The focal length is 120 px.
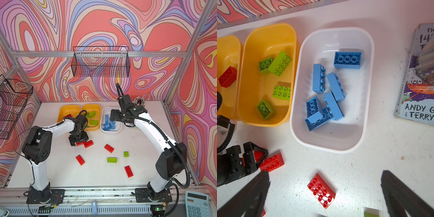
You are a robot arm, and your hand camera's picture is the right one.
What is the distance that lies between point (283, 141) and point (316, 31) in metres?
0.28

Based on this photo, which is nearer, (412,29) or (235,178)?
(235,178)

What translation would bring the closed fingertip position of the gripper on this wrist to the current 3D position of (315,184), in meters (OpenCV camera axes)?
(-0.022, 0.120, 0.195)

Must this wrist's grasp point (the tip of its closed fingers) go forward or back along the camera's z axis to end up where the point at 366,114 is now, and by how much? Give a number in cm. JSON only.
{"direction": "forward", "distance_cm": 13.7}

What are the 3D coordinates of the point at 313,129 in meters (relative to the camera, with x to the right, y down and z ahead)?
(-0.030, 0.048, 0.299)

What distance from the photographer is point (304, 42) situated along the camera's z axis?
28.2 cm

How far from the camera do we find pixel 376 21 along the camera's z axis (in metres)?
0.31

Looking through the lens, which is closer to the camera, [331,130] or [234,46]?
[331,130]

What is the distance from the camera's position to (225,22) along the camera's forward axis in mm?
486

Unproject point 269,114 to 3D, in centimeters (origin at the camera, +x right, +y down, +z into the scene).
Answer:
(-15.8, 1.8, 33.9)

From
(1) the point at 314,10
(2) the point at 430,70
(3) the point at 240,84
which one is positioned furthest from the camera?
(1) the point at 314,10

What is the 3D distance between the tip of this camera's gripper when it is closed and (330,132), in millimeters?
215

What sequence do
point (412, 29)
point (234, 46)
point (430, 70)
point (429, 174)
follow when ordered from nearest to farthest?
point (430, 70)
point (429, 174)
point (412, 29)
point (234, 46)

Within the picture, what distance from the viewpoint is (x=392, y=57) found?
29.2 centimetres

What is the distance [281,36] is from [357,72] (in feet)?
0.78

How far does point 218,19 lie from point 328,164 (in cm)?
65.0

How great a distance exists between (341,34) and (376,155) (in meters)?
0.27

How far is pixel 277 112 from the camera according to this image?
35.5 cm

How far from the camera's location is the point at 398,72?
284 mm

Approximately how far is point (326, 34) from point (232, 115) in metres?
0.31

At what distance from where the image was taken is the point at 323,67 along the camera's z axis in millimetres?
329

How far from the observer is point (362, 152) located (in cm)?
28.7

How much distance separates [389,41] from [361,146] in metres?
0.25

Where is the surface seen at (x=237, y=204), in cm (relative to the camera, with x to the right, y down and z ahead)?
(-4.5, 4.7, 6.2)

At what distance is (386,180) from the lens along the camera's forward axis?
0.09 m

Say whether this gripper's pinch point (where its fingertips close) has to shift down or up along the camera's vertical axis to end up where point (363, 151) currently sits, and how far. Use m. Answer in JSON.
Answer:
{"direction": "down", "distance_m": 0.046}

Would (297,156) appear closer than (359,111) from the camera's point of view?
No
